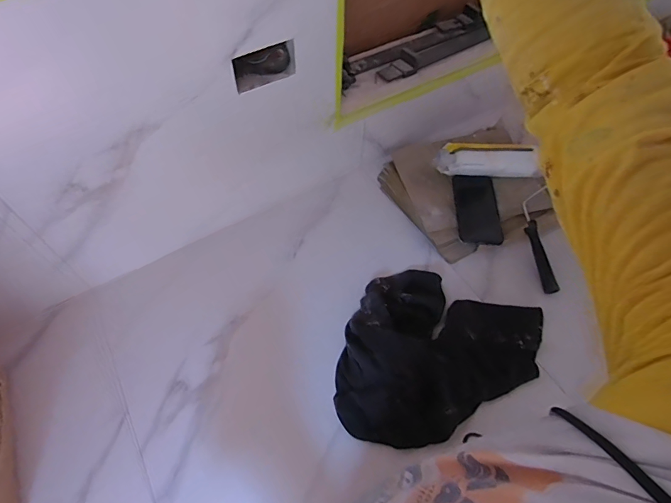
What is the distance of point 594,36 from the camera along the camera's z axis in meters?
0.267

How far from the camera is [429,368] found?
0.634 metres

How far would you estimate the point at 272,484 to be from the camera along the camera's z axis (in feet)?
1.972

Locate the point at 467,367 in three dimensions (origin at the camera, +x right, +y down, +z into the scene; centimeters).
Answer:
(20.9, 18.4, 66.6)

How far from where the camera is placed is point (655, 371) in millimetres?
208

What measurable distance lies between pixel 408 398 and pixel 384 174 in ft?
1.609

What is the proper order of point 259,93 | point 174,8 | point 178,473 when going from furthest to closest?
1. point 259,93
2. point 174,8
3. point 178,473

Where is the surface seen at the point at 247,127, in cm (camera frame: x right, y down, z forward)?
(-18.6, -26.2, 83.9)

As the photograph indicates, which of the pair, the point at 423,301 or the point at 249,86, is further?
the point at 423,301

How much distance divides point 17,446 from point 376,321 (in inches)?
23.02

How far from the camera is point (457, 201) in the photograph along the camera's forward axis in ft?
2.825

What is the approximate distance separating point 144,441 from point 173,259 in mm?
341

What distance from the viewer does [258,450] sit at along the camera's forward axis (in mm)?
620

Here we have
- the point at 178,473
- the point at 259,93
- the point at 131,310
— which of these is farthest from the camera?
the point at 259,93

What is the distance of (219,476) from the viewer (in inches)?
23.74

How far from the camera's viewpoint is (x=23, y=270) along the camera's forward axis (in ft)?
2.101

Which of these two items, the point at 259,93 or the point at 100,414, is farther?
the point at 259,93

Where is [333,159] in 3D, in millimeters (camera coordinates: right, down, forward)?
(-6, -205, 892)

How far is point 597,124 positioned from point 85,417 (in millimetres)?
770

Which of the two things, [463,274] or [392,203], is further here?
[392,203]

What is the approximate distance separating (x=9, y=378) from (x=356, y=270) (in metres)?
0.651

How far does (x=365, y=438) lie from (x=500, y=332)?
29.3 cm

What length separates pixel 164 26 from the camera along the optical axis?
680 millimetres
